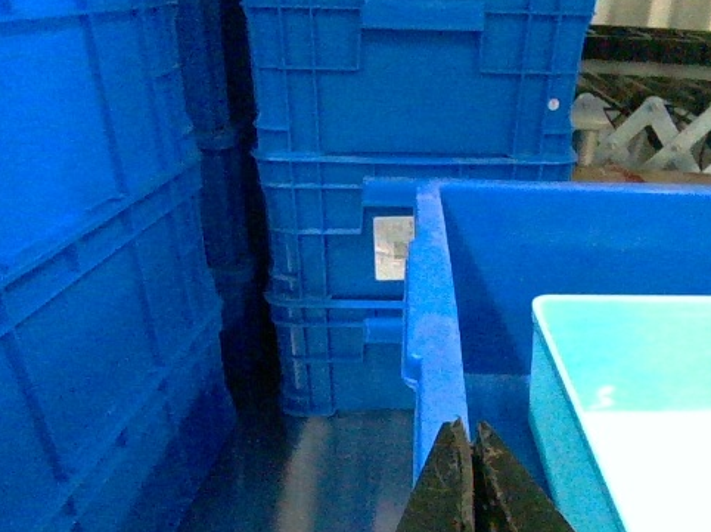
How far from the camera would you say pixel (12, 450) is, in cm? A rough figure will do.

about 36 cm

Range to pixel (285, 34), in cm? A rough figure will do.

about 53 cm

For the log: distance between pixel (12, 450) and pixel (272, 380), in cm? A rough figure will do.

about 43 cm

